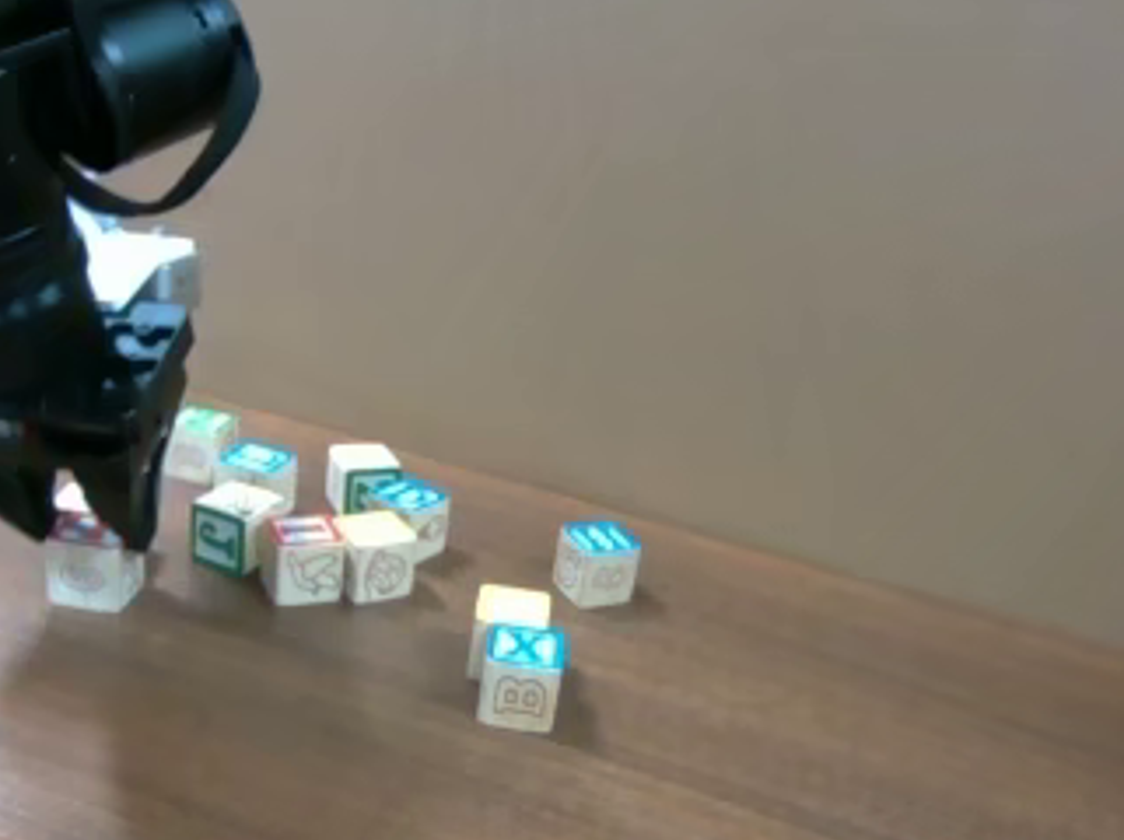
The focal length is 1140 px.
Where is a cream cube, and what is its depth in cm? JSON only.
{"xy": [505, 603], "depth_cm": 47.4}
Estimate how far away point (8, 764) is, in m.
0.376
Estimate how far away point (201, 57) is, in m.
0.362
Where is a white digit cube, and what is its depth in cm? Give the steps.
Position in the image: (92, 572)
Opposite edges: (47, 561), (141, 561)
Size in the image = 141 - 47 = 94 px
Physical size ≈ 3.8 cm
Depth = focal length · physical size / size in the image = 1140 · 3.8 / 94 = 46.1 cm
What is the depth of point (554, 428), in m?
0.659
